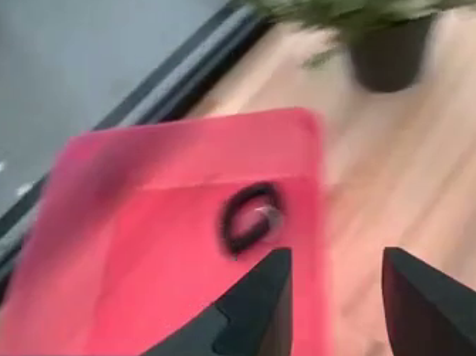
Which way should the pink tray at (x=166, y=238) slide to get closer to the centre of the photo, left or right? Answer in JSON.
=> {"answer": "right"}
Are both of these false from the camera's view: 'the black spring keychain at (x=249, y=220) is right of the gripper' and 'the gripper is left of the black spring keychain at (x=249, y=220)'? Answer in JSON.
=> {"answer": "yes"}
